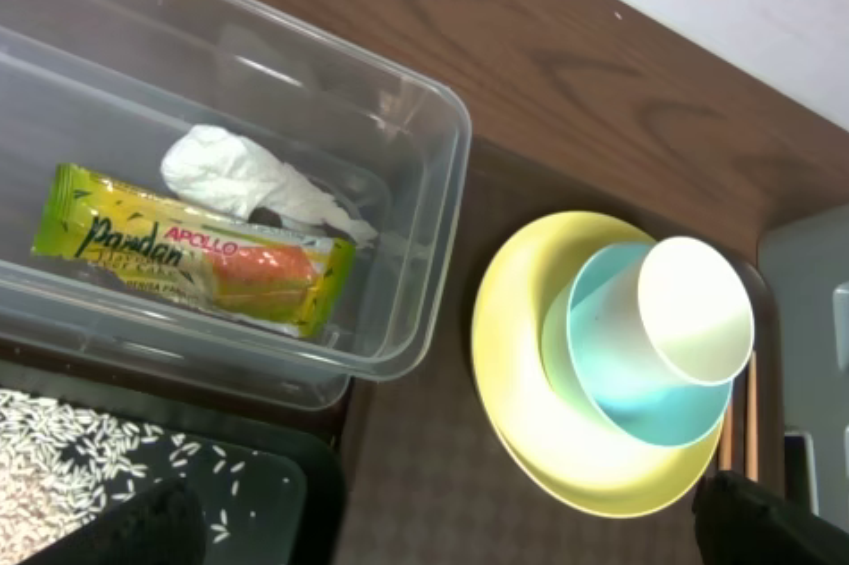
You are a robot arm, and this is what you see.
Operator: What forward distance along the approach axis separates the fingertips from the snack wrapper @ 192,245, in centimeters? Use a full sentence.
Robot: Measured along the approach axis, the fingertips are short of the snack wrapper @ 192,245 by 18.1cm.
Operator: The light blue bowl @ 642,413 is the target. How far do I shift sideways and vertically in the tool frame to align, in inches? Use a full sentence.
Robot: Aligning the claw with the light blue bowl @ 642,413 in the gripper's frame takes 4.5in to the right and 5.2in down.
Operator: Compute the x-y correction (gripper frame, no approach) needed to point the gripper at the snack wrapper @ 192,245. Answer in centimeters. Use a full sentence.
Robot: In the end effector's frame, pointing the fingers straight at the snack wrapper @ 192,245 calls for a shift of 11.8cm to the left and 2.4cm down.
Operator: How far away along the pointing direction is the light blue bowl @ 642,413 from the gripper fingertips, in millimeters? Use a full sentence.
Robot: Measured along the approach axis, the fingertips are short of the light blue bowl @ 642,413 by 200mm.
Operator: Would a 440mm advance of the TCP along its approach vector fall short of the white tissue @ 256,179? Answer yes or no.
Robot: No
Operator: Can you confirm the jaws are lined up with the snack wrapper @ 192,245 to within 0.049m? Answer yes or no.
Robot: No
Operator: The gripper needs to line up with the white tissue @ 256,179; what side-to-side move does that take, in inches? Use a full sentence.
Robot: The sideways correction needed to align the end effector with the white tissue @ 256,179 is 3.6in to the left.
